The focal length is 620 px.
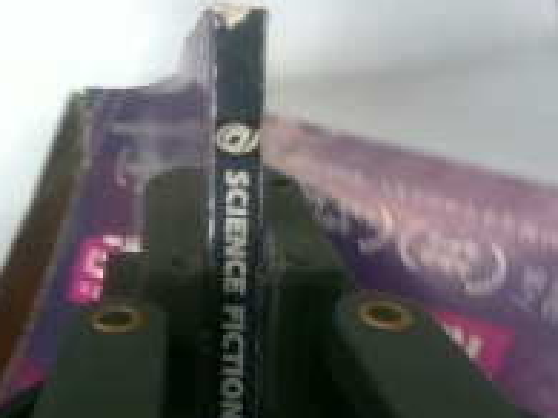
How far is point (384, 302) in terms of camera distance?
0.269 ft

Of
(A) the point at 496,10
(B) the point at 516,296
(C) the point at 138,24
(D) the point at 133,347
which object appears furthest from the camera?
(C) the point at 138,24

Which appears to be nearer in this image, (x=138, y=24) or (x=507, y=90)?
(x=507, y=90)

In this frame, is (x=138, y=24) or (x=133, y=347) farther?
(x=138, y=24)

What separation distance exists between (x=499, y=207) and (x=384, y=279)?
37mm

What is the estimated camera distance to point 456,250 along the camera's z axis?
0.185 meters

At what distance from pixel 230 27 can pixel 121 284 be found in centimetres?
3.9

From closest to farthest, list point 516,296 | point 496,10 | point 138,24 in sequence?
point 516,296 → point 496,10 → point 138,24

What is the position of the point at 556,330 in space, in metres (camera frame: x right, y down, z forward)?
(0.066, 0.029, 0.168)

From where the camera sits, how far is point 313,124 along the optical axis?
23.7 centimetres

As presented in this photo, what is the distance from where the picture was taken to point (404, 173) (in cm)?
20.0

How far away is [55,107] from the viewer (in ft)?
1.053

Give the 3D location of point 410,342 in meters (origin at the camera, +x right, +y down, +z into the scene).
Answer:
(0.014, 0.015, 0.075)

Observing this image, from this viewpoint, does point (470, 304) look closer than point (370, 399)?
No

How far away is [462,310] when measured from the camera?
0.179 metres

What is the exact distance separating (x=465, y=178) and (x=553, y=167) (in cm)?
2.4

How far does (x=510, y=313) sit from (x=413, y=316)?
0.339 feet

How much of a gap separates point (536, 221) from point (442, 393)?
0.126 m

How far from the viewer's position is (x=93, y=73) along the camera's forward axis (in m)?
0.314

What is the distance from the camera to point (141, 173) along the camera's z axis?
21.2cm

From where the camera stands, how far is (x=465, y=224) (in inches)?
7.37

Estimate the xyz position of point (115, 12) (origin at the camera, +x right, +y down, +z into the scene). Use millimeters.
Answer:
(-88, -106, 323)

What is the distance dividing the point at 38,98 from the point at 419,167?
0.226 metres
